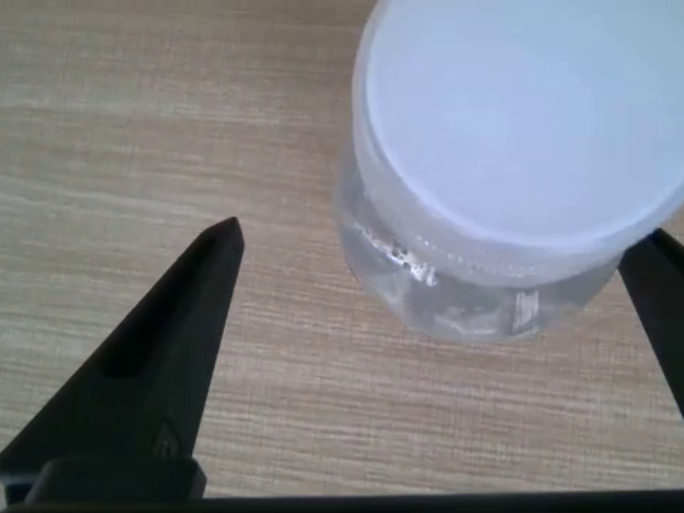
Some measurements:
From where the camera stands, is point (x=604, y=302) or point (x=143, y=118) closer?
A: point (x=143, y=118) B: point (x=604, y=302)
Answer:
B
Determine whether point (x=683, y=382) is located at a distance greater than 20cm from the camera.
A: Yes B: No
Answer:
B
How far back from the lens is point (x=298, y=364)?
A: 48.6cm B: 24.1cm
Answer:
B
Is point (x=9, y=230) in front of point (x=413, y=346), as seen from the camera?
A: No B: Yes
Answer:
A
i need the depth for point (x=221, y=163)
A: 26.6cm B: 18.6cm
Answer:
A
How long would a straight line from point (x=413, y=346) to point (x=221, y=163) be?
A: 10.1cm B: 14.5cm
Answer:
B
